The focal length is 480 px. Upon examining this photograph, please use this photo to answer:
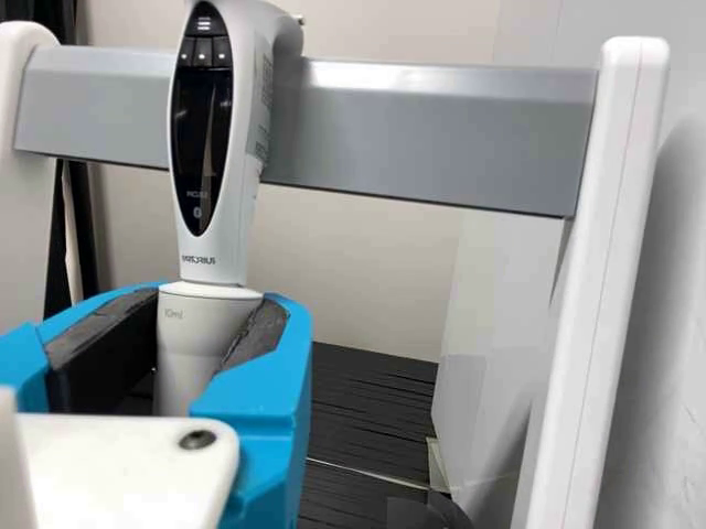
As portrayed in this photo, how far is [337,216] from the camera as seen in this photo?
0.904 m

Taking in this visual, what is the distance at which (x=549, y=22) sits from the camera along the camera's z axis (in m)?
0.303

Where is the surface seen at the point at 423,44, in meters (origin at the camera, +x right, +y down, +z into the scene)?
(0.115, -0.363, 0.794)

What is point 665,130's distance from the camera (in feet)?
0.612

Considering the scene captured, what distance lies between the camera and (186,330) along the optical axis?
0.387ft

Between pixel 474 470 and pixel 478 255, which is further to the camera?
pixel 478 255

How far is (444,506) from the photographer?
1.058 feet

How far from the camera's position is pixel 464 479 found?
15.27 inches

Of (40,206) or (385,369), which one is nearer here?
(40,206)

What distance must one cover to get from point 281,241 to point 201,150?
0.834 meters

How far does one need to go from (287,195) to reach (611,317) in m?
0.809

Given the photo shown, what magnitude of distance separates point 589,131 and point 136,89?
0.598ft

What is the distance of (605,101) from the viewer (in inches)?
6.13

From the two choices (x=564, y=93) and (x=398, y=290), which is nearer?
(x=564, y=93)

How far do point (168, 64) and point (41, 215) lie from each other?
0.358ft

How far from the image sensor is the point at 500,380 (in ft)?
1.078

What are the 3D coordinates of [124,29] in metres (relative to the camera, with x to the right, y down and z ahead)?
(-0.435, -0.451, 0.928)

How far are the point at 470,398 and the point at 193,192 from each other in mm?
329

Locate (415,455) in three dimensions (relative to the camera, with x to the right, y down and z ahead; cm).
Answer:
(6.9, 20.9, 53.1)

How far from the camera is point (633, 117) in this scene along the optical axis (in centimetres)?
15.2

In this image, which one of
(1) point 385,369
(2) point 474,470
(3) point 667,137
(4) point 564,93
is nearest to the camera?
(4) point 564,93

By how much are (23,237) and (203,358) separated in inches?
7.10

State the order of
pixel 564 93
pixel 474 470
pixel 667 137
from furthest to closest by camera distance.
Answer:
pixel 474 470
pixel 667 137
pixel 564 93
